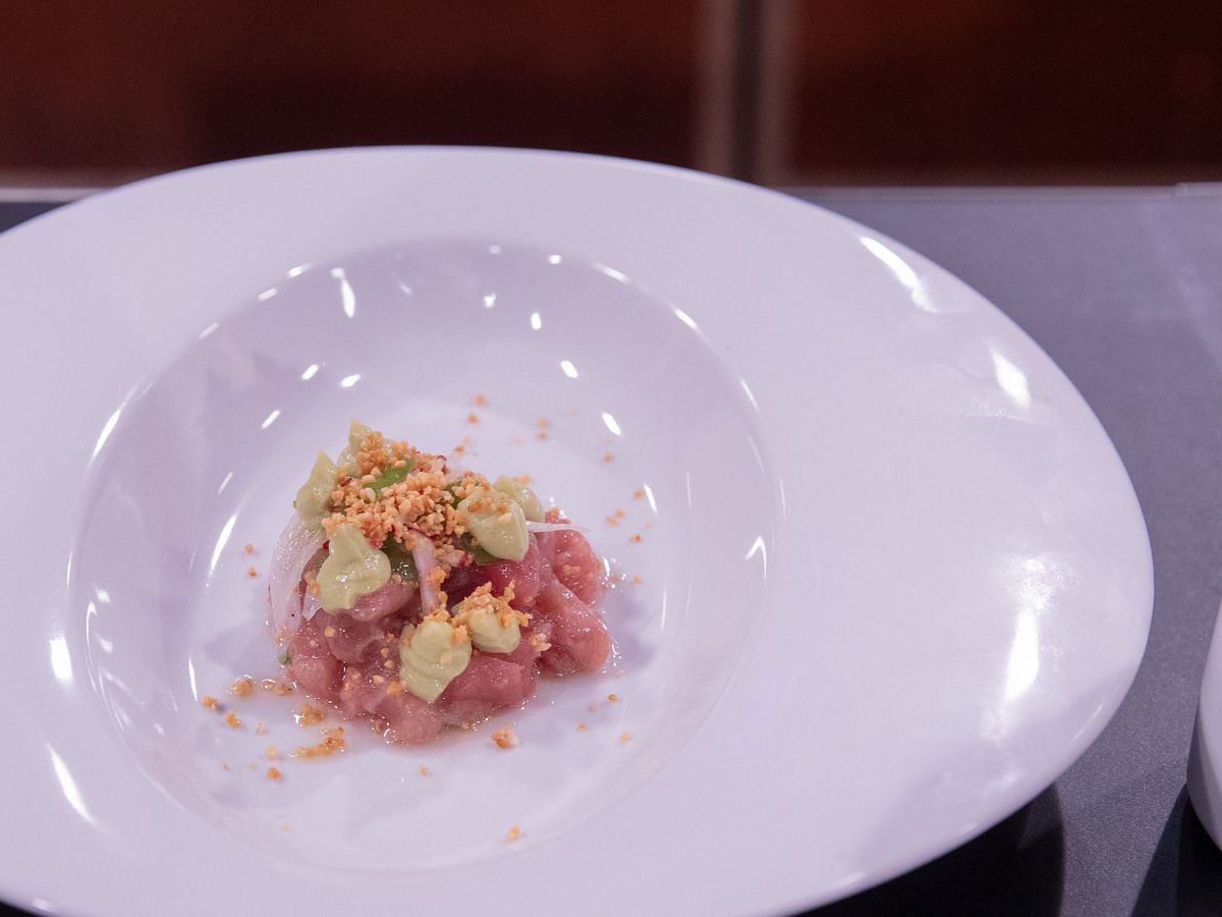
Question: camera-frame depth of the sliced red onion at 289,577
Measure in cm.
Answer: 37.7

